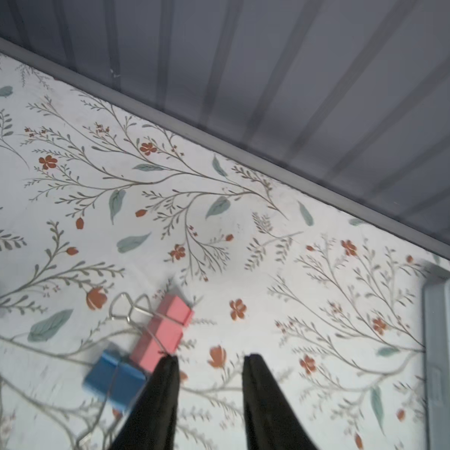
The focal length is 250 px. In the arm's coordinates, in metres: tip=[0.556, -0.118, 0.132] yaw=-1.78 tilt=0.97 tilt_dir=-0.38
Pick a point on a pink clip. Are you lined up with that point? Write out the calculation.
Pink clip: at (174, 314)
Going straight down, the gripper lands at: (172, 366)
Offset right in the image ≈ -0.003 m
Offset up in the image ≈ 0.033 m
Image right, in the arm's axes = (cos(yaw), sin(yaw)) = (cos(-1.78), sin(-1.78)) = (-0.208, -0.978)
Image up, in the arm's axes = (-sin(yaw), cos(yaw)) = (0.978, -0.208)
Move = offset right × image right + offset up × image up = -0.003 × (-0.208, -0.978) + 0.033 × (0.978, -0.208) = (0.033, -0.004) m
Goal = tip + move = (0.556, -0.118) + (0.033, -0.004) = (0.589, -0.122) m
Distance to move = √(0.033² + (-0.004)²) = 0.033 m
Lined up (within 0.02 m)? 0.033 ≥ 0.02, so no
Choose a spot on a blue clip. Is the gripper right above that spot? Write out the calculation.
Blue clip: at (114, 377)
Going straight down, the gripper lands at: (172, 366)
Offset right in the image ≈ -0.042 m
Offset up in the image ≈ -0.006 m
Image right, in the arm's axes = (cos(yaw), sin(yaw)) = (cos(-1.78), sin(-1.78)) = (-0.208, -0.978)
Image up, in the arm's axes = (-sin(yaw), cos(yaw)) = (0.978, -0.208)
Move = offset right × image right + offset up × image up = -0.042 × (-0.208, -0.978) + (-0.006) × (0.978, -0.208) = (0.003, 0.042) m
Goal = tip + move = (0.556, -0.118) + (0.003, 0.042) = (0.559, -0.076) m
Distance to move = √(0.003² + 0.042²) = 0.042 m
Lined up (within 0.02 m)? 0.042 ≥ 0.02, so no
